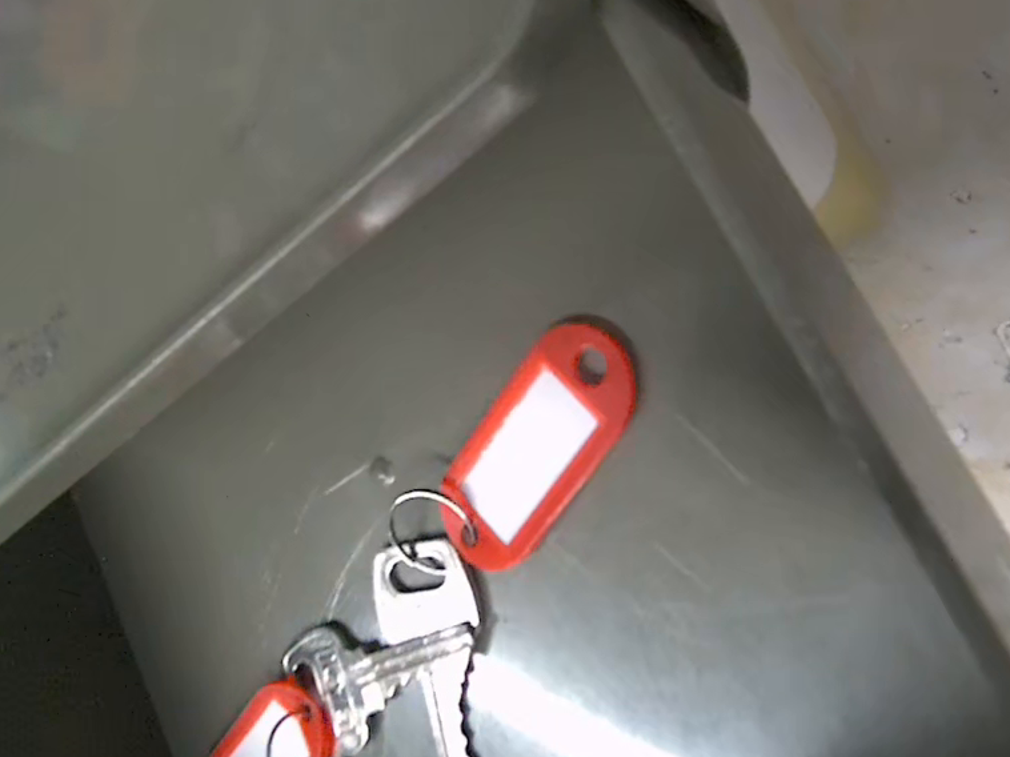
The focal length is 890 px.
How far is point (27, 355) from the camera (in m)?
0.136
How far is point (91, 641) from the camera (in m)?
0.212
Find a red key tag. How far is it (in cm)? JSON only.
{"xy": [558, 419], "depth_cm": 15.8}
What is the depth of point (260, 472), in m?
0.197
